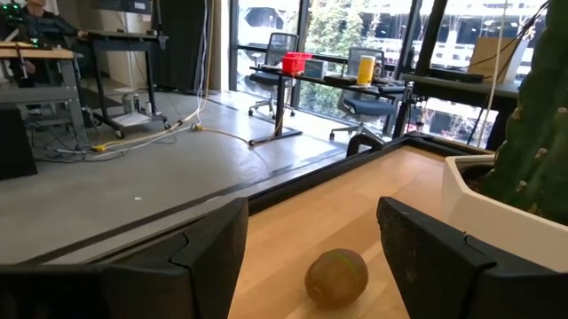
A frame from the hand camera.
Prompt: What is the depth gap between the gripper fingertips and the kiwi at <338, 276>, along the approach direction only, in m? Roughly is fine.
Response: 0.11 m from the fingertips.

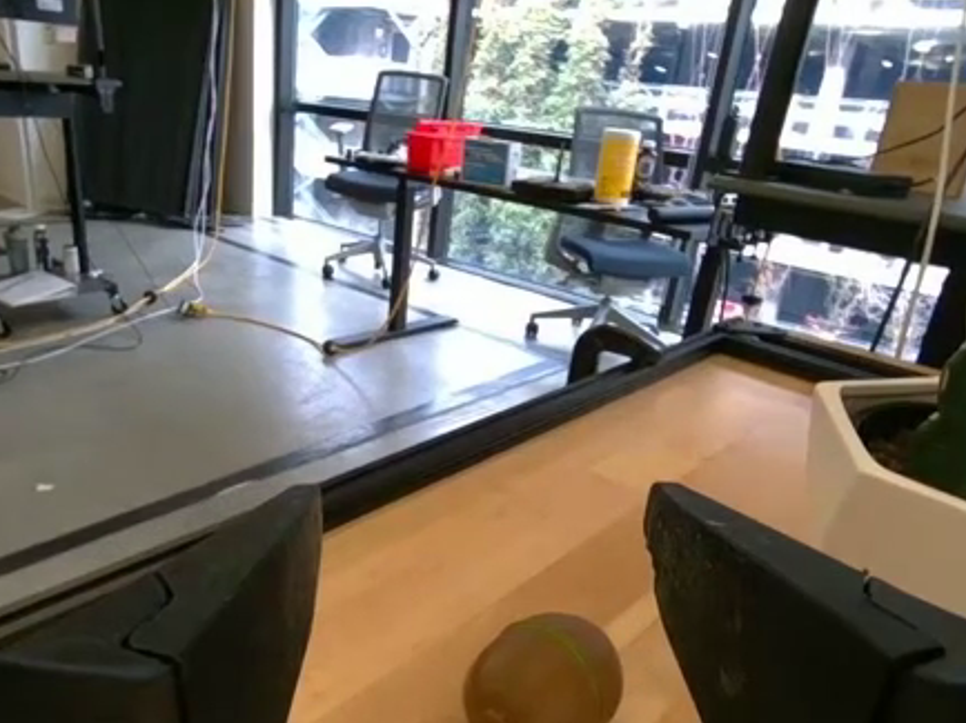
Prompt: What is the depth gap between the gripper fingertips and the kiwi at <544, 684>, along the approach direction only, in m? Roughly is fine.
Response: 0.11 m from the fingertips.

